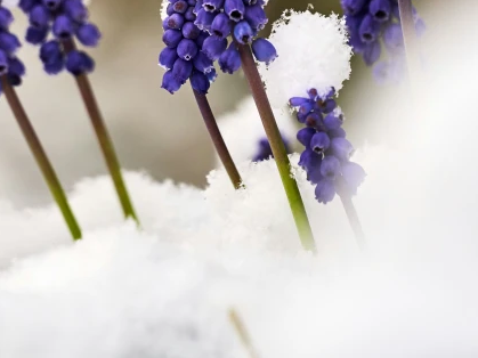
How far would I have to move to get from the flower stem seen at (x=276, y=147) to point (x=183, y=214) in a straight line? About 0.072 m.
How far would I have to move to get from point (x=227, y=182) to point (x=325, y=76) in a straight line? About 0.047 m.
distance camera the flower stem seen at (x=276, y=147) It's roughly 0.269 m from the lens.
Am I right that point (x=325, y=76) is closer to the camera than point (x=70, y=19), or not? (Y/N) Y.
Depth to point (x=183, y=214), please. Estimated at 0.336 m.
